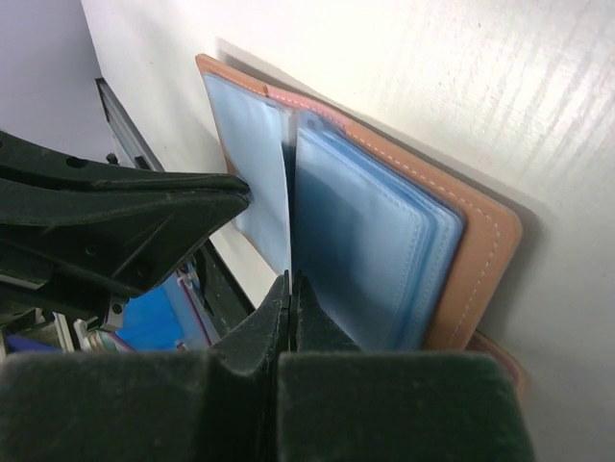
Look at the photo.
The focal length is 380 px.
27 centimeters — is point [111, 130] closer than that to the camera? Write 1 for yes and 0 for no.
0
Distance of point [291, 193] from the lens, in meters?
approx. 0.149 meters
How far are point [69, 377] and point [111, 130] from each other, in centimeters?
approx. 66.8 centimeters
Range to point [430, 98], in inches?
approx. 3.6 inches
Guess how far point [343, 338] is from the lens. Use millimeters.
approx. 86 millimeters
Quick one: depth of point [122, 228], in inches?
approx. 7.4 inches
